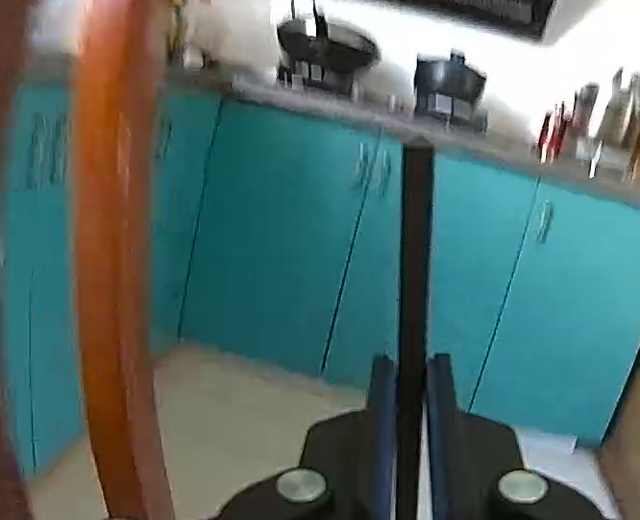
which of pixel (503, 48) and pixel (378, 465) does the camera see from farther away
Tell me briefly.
I think pixel (503, 48).
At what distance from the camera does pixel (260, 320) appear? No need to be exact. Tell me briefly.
164 centimetres from the camera.
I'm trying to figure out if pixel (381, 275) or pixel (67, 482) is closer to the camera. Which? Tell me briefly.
Pixel (67, 482) is closer to the camera.
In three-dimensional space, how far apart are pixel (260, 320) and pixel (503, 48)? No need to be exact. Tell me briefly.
It's about 118 centimetres.
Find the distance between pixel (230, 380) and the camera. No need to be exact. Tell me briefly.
Roughly 162 centimetres from the viewpoint.
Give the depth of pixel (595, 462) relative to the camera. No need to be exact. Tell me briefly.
About 156 centimetres.
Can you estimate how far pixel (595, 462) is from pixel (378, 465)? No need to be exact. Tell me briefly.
Looks like 177 centimetres.
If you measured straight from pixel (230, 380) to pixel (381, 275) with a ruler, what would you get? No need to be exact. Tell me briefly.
Looks like 51 centimetres.
